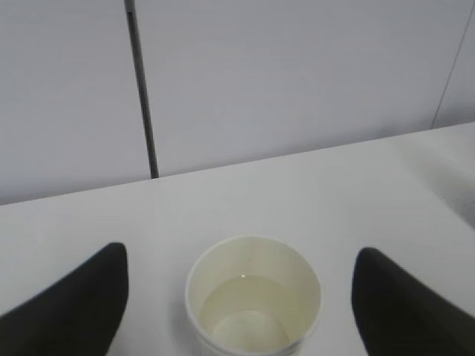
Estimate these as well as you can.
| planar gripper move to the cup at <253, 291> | Right by 0.8 cm / down by 9.4 cm. |
